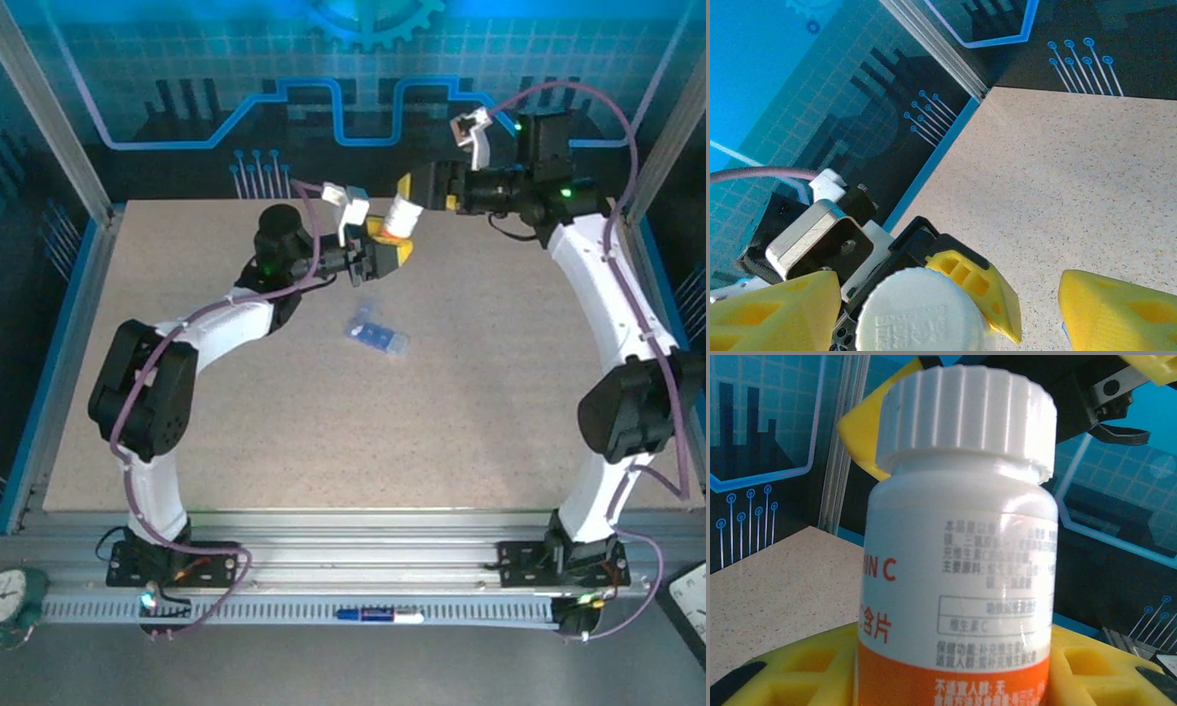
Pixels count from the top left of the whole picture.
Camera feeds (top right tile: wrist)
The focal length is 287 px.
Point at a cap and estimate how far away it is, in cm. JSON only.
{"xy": [918, 318], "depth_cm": 9.5}
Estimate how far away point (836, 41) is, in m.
0.65
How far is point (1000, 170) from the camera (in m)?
0.62
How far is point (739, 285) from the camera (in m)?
0.30
